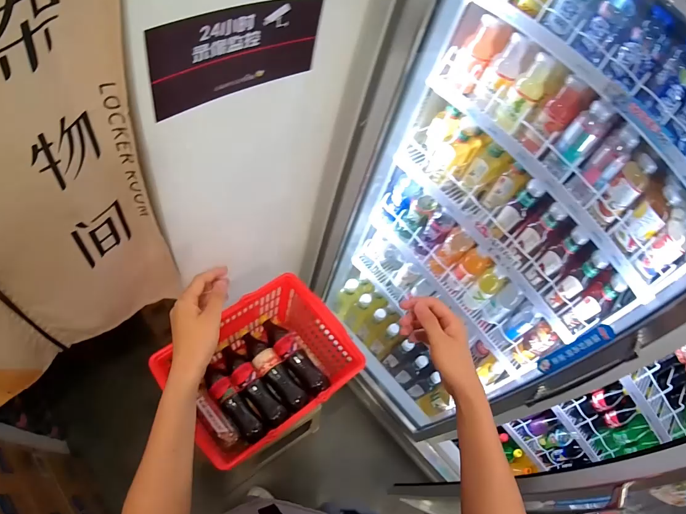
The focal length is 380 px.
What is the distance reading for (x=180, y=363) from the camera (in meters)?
0.401

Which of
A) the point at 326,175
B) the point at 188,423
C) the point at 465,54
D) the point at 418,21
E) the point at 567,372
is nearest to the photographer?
the point at 188,423

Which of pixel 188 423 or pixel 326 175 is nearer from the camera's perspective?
pixel 188 423

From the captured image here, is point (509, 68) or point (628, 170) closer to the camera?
point (628, 170)

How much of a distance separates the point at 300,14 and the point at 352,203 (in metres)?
0.504

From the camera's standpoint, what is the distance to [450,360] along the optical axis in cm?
43.9

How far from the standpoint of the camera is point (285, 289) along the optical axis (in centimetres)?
91.5

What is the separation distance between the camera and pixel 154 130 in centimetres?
51.3

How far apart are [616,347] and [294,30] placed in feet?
2.508

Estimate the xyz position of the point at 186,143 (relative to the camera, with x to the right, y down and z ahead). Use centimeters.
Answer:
(-25.7, -19.3, 57.5)

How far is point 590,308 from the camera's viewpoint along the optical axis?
2.475 ft

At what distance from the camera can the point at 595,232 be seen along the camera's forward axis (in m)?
0.651

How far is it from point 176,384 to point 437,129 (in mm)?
852

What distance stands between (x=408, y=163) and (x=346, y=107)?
28.7 cm

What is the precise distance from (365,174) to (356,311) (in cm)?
71.3

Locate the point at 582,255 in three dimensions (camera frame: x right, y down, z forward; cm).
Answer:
(54.1, -1.4, 74.0)

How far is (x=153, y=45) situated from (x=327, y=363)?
804 millimetres

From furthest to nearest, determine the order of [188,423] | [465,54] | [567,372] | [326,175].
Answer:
[326,175]
[465,54]
[567,372]
[188,423]

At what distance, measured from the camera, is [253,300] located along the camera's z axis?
0.846 m

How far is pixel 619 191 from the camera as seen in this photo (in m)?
0.607

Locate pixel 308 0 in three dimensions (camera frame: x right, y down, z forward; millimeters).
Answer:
(-54, -412, 506)

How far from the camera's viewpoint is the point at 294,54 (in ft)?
1.927

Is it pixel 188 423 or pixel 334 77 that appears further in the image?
pixel 334 77
